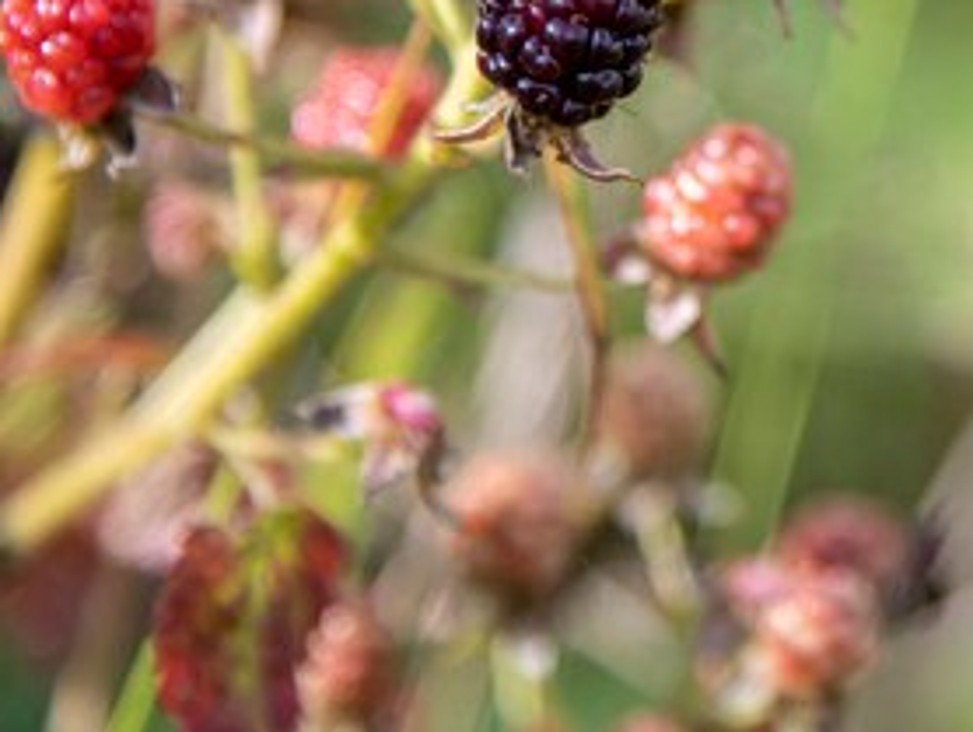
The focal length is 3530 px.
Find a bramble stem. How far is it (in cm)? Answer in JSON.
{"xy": [204, 373], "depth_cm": 30.6}
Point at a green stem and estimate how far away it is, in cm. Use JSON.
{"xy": [246, 166], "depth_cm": 29.7}
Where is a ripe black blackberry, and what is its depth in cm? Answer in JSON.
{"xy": [568, 36], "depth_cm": 25.8}
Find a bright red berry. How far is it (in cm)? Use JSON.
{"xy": [78, 36], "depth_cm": 28.2}
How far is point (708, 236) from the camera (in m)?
0.29
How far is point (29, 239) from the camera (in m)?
0.33
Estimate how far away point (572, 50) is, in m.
0.26
